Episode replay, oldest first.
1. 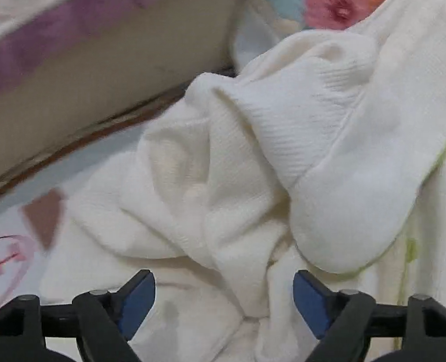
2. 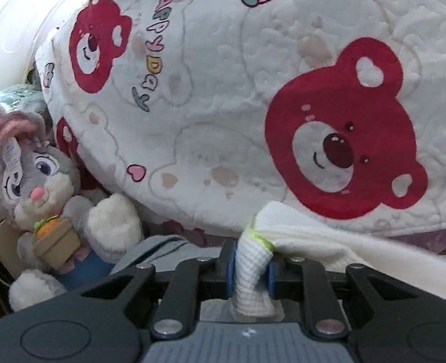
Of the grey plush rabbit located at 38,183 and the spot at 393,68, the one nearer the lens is the spot at 393,68.
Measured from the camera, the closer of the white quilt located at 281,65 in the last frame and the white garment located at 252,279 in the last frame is the white garment.
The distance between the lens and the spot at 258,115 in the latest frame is 14.2 inches.
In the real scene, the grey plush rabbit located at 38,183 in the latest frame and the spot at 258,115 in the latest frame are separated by 18.8 inches, point to point.
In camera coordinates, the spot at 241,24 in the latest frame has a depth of 12.3 inches.
